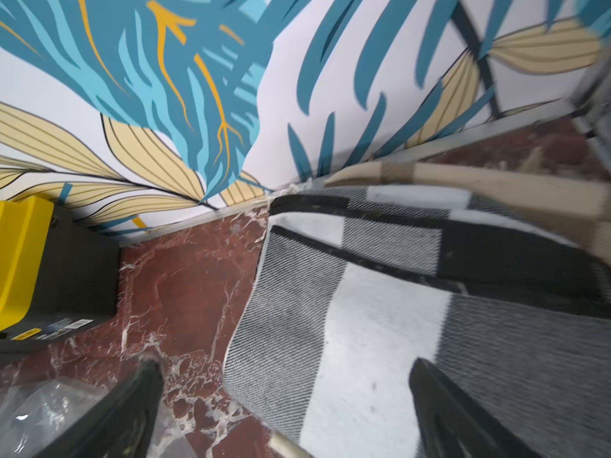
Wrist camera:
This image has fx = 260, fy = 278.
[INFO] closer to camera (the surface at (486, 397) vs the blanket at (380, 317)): surface at (486, 397)
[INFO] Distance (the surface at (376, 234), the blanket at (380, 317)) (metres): 0.064
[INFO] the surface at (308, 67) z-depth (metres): 0.266
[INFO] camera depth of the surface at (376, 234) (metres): 0.223
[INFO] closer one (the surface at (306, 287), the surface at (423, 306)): surface at (423, 306)
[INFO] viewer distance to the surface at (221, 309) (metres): 0.362
